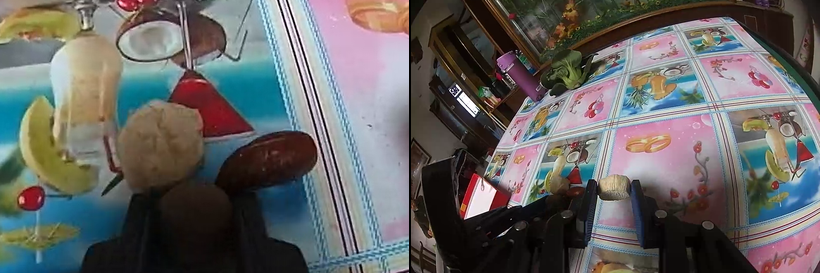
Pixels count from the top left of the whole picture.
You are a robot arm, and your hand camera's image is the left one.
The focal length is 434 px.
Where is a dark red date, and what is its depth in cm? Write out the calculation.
Position in the image: (267, 161)
Edges: (218, 173), (317, 149)
Size in the image = √((317 - 218)² + (173 - 149)²) = 102 px
Physical size ≈ 2.9 cm
Distance = focal length × physical size / size in the image = 434 × 2.9 / 102 = 12.3 cm
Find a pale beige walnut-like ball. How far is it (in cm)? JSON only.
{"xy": [162, 148], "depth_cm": 11.8}
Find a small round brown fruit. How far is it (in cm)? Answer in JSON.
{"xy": [195, 217], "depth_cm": 10.4}
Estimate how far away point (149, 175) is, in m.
0.118
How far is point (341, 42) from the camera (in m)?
0.161
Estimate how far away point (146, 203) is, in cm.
11.0
